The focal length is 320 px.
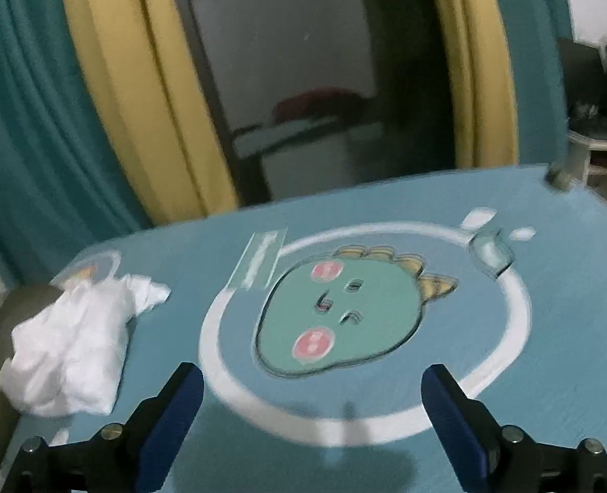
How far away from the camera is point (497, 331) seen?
221 millimetres

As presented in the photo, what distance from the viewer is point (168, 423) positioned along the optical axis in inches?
2.96

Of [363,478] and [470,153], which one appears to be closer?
[363,478]

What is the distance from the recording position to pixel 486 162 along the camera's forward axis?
77.3 centimetres

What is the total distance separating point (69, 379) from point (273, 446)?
0.235m

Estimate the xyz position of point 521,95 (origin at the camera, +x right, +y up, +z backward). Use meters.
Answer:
(0.629, 0.472, -0.693)

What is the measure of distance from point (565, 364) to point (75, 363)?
18.12 inches

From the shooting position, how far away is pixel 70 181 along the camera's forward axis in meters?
0.583

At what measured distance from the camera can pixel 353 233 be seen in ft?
1.320

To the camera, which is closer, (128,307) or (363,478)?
(363,478)

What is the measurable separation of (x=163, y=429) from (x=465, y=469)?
0.086 meters

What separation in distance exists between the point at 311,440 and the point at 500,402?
0.451 feet

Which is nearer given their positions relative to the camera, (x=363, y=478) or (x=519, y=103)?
(x=363, y=478)

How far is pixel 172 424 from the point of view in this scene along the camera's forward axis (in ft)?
0.254

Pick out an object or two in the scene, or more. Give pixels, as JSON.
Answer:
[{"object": "garment", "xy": [70, 345]}]

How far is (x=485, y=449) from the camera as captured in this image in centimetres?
5.7

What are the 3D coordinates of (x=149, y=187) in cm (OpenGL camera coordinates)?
(-34.8, 14.2, -65.3)

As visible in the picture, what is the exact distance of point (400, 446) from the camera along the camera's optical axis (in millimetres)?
168
